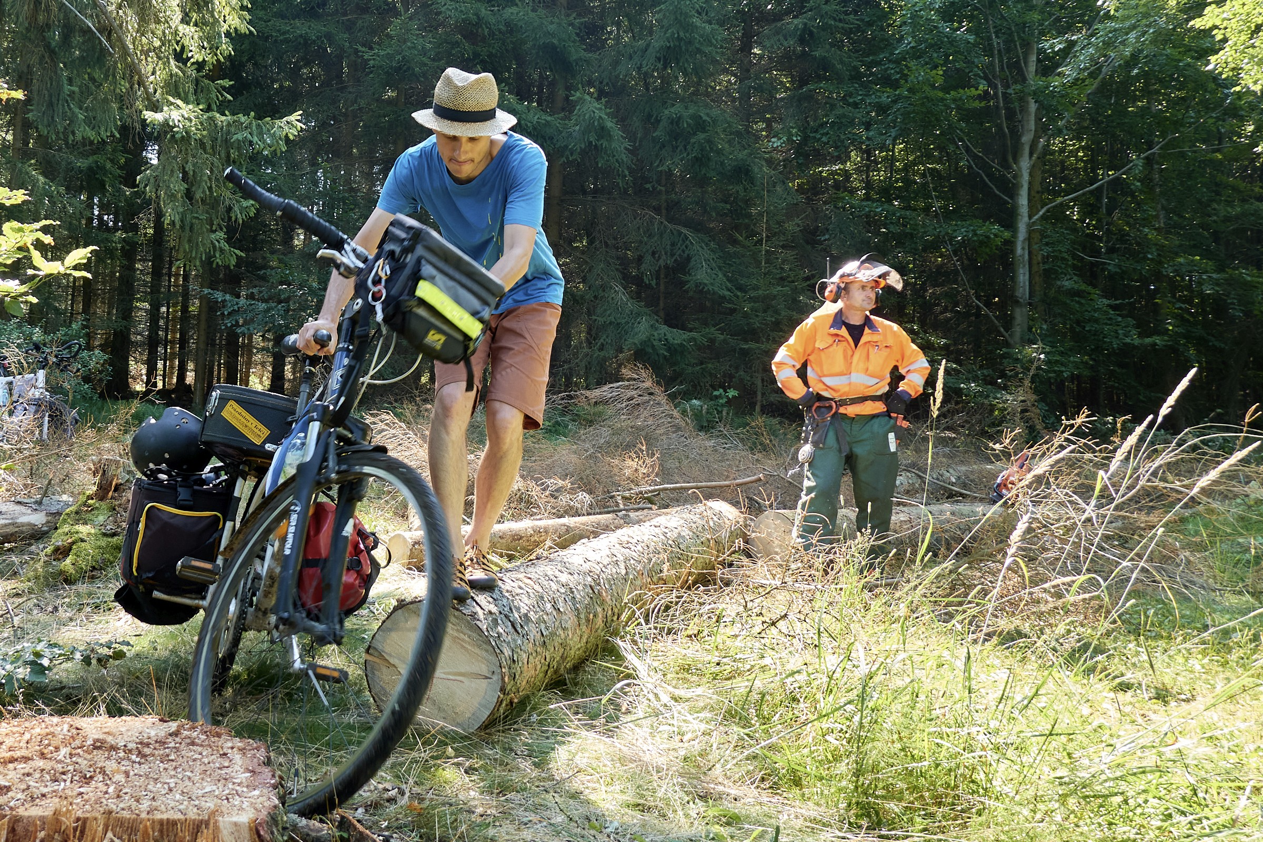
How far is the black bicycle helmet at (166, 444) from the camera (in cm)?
315.8
